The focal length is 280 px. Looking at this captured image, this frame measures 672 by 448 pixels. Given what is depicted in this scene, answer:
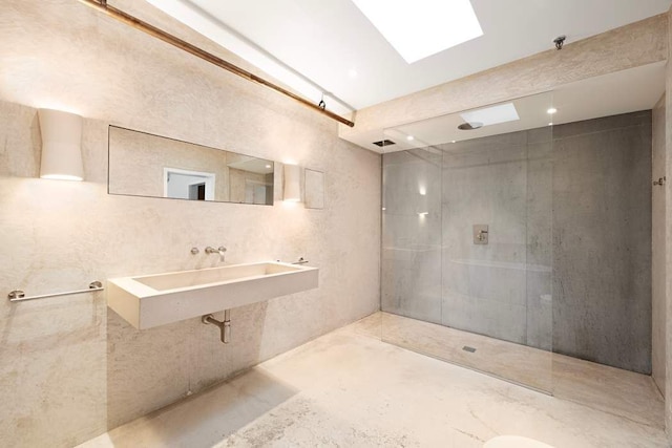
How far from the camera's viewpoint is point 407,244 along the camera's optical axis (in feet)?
11.8

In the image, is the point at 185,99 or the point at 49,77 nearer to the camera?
the point at 49,77

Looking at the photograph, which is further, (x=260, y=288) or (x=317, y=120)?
(x=317, y=120)

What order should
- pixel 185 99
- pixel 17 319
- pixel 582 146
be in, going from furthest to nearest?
pixel 582 146, pixel 185 99, pixel 17 319

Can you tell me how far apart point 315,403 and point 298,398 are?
143 mm

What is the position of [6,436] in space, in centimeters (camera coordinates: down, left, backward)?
(107, 165, -139)

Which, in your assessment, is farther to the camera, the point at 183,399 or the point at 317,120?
the point at 317,120

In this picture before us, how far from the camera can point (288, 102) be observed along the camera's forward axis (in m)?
2.74

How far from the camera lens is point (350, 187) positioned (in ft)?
11.8

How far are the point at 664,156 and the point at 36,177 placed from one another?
4.12 metres

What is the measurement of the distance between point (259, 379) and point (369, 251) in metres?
2.18

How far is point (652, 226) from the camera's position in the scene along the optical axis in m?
2.43

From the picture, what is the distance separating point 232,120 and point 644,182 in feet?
12.0

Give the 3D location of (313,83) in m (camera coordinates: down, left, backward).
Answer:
(-1.34, 0.21, -2.64)

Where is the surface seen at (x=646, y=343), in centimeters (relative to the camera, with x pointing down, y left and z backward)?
(105, -273, -245)

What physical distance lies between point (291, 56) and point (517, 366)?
3.35 meters

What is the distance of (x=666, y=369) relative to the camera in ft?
5.92

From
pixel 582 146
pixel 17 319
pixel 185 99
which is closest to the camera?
pixel 17 319

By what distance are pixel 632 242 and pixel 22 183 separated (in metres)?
4.46

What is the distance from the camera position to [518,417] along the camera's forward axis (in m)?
1.91

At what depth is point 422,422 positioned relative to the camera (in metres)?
1.85

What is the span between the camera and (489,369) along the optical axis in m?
2.54

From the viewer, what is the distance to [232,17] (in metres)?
1.85
